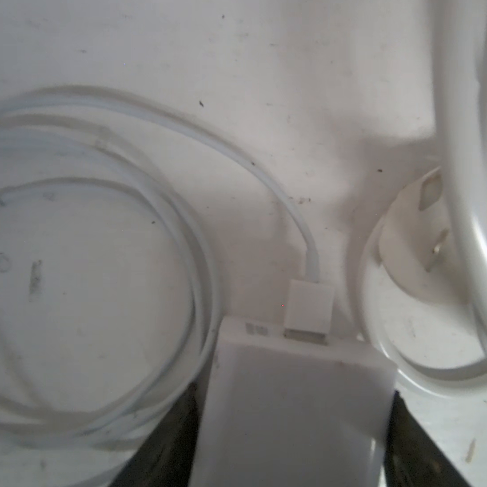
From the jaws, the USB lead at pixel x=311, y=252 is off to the right as seen in the photo.
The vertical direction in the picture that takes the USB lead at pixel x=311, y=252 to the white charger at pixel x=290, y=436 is down.
